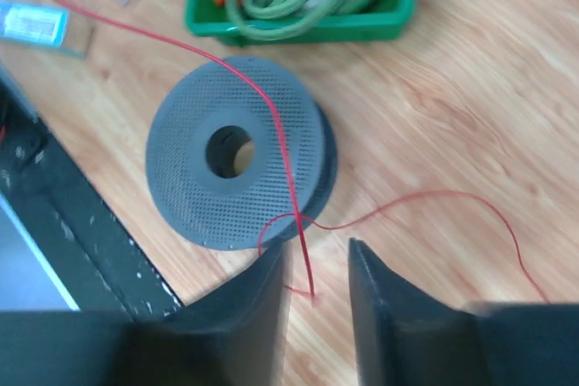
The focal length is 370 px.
Q1. Is the green tray at (376, 25) leftwards compared to the claw?
(A) No (B) Yes
A1. A

Q2. distance from fingertips to the grey spool at (216, 205)?
(A) 876 millimeters (B) 244 millimeters (C) 462 millimeters
A2. B

Q3. What's the remaining forward stroke to the green tray at (376, 25)?
(A) 550 millimeters (B) 272 millimeters
A3. B

